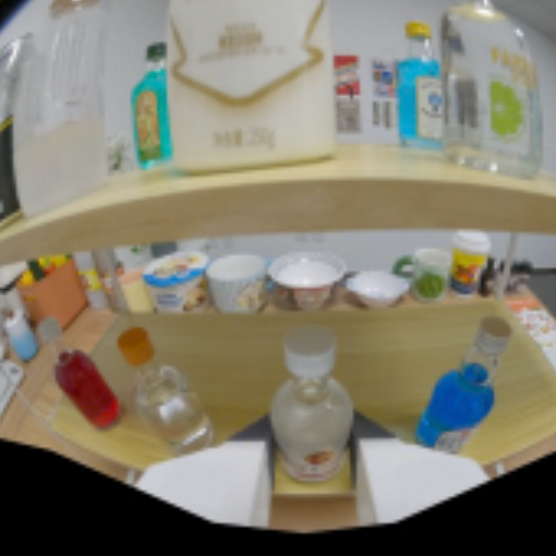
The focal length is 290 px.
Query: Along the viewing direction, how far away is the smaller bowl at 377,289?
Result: It's 56.5 centimetres away.
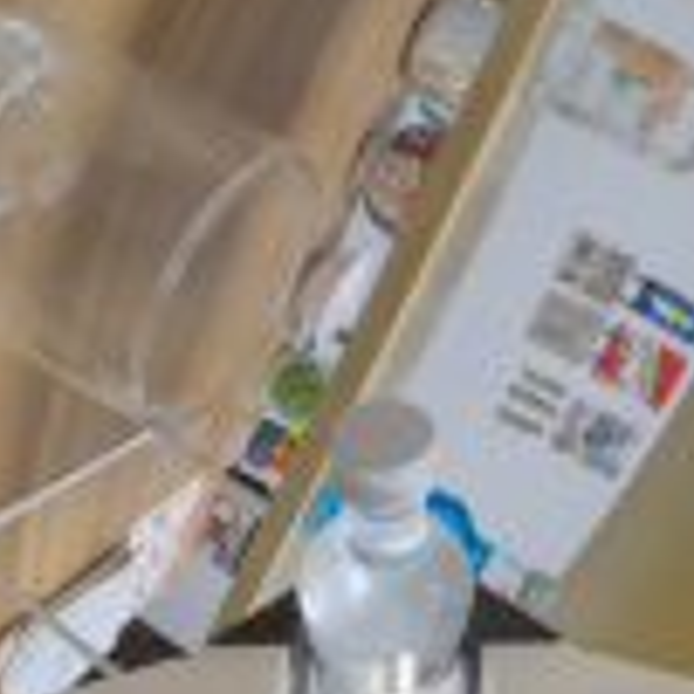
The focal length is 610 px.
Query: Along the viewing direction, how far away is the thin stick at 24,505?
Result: It's 31.5 centimetres away.
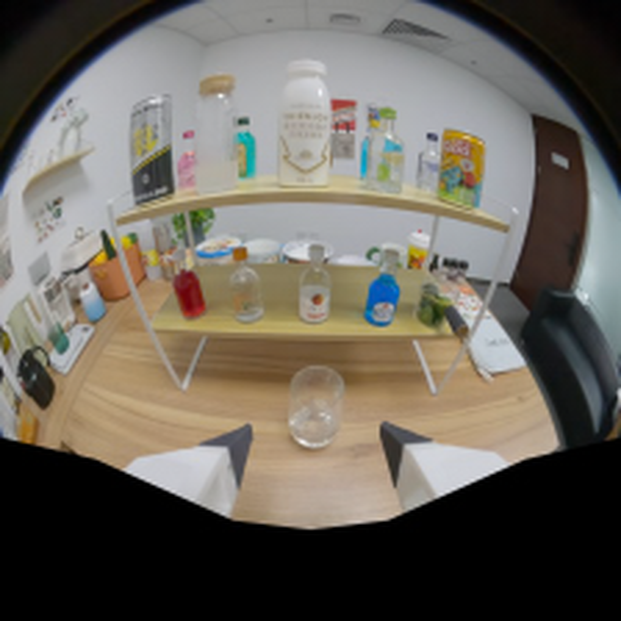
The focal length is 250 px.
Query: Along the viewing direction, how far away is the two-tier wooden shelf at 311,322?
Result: It's 31.5 centimetres away.
